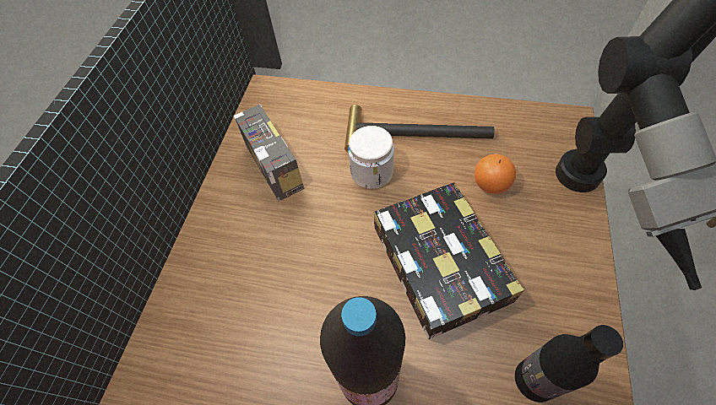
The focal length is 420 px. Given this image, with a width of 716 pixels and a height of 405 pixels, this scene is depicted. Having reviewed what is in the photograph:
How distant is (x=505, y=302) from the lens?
0.646m

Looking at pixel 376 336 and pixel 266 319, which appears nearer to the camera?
pixel 376 336

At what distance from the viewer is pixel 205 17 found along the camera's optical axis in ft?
2.515

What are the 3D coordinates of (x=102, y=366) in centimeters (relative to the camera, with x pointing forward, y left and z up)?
(62.3, 37.9, -24.4)

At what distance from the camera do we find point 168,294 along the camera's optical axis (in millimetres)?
713

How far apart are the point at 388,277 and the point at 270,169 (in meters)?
0.275

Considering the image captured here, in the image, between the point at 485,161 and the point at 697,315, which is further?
the point at 697,315

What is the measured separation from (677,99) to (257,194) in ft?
2.152

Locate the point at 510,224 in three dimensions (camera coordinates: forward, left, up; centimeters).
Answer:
(75.2, -27.3, -3.9)

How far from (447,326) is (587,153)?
371 millimetres

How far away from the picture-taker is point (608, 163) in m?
1.820

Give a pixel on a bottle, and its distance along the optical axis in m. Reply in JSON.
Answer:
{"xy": [566, 363], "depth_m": 0.470}

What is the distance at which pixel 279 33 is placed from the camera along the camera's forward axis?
241.9 cm

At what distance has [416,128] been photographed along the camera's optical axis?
0.850m

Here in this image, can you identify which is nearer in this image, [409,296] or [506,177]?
[409,296]

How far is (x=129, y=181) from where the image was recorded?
62.6 cm

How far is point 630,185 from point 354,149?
153.3 centimetres

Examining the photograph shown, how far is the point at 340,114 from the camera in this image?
3.003ft

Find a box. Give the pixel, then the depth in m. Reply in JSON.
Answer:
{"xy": [445, 260], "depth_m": 0.658}

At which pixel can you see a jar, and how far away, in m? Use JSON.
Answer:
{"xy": [371, 157], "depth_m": 0.728}
